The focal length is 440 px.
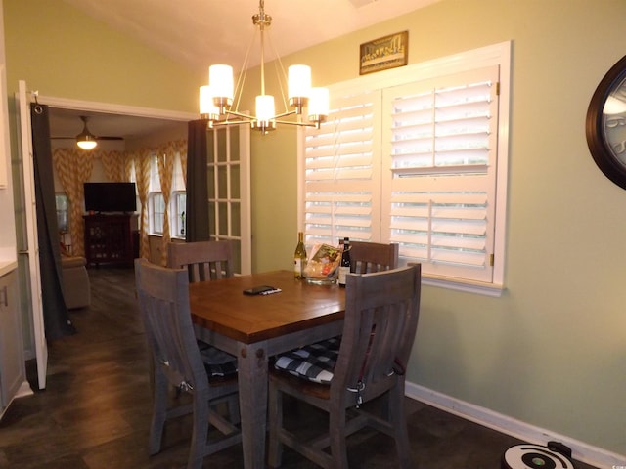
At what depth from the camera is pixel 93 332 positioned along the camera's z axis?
13.5 feet

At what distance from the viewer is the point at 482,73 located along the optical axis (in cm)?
235

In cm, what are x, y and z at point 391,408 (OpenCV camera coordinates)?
(36, 80, 200)

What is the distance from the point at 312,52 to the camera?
330cm

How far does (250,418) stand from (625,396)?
170cm

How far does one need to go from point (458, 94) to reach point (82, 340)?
3.65 m

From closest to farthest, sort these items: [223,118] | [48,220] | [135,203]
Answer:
[223,118] → [48,220] → [135,203]

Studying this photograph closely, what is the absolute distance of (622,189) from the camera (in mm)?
1944

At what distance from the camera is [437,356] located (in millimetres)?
2688

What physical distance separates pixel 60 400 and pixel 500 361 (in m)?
2.67

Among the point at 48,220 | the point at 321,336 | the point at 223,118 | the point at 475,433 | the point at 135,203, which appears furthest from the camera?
the point at 135,203

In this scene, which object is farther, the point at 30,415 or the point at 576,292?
the point at 30,415

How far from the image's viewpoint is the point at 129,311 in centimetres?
488

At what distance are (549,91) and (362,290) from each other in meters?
1.43

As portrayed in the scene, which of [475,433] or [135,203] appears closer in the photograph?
[475,433]

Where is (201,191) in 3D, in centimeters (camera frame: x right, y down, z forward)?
(-107, -41, 419)

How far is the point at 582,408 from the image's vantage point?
212 cm

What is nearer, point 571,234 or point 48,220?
point 571,234

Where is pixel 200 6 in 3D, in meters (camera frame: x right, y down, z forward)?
(-0.81, -1.64, 3.14)

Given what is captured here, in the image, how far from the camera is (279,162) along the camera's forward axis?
364 centimetres

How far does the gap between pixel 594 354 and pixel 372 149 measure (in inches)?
66.5

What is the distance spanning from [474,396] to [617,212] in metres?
1.25

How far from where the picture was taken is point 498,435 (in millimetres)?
2357
